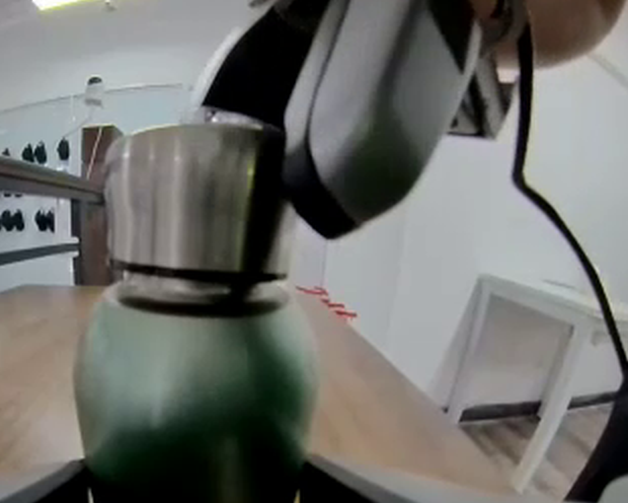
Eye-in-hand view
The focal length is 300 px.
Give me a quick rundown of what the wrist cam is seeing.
A green bottle with a metallic top fills the near left, with a grey and black device held up against it. Behind it is a brown wooden-looking tabletop with some red handwriting-like marks. The room has white walls, a white table on the right and dark items hanging on the left wall.
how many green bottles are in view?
Just one
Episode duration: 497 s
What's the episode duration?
The episode duration is 497 s.
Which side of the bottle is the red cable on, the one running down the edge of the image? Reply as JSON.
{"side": "right", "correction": "the cable is black, not red"}
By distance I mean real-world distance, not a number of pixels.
Report the point-to-point distance between pixel <466, 289> and pixel <142, 252>.
Approximately 61.5 in.
